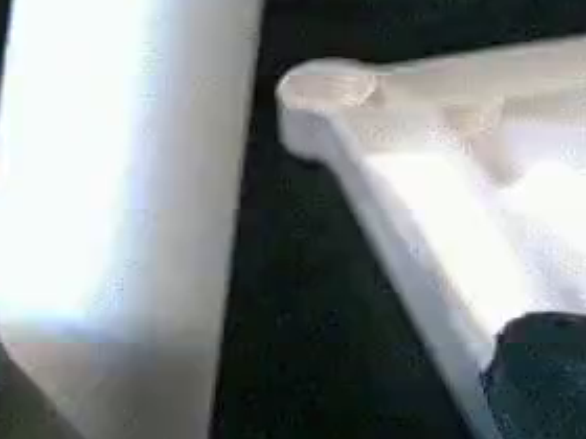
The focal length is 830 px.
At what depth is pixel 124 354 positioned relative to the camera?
9.5 cm

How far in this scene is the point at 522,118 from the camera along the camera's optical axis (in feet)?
1.704

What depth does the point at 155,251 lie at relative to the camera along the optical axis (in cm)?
9.8

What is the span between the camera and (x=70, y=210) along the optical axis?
0.097 metres

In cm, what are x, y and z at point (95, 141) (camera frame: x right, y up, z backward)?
(-2.4, 0.9, -9.8)

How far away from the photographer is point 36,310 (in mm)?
95

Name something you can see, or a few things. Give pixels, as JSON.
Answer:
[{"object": "round corner socket", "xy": [329, 90]}]

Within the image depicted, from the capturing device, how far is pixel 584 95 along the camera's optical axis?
0.524 meters

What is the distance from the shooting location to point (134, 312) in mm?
96

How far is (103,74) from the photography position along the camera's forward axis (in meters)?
0.100

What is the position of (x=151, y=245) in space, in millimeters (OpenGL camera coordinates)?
(-17, -3, -98)
